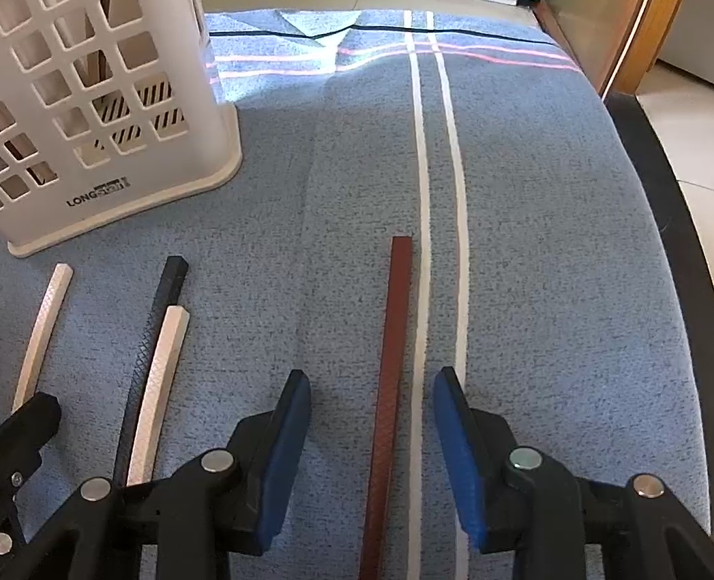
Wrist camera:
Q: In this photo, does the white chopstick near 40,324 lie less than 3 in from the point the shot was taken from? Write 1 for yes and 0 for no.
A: 0
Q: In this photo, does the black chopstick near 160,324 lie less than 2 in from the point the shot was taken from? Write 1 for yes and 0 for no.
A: 0
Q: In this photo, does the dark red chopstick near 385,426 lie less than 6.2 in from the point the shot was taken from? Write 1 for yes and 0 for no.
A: 1
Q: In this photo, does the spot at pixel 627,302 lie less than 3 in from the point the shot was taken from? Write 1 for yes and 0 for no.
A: 0
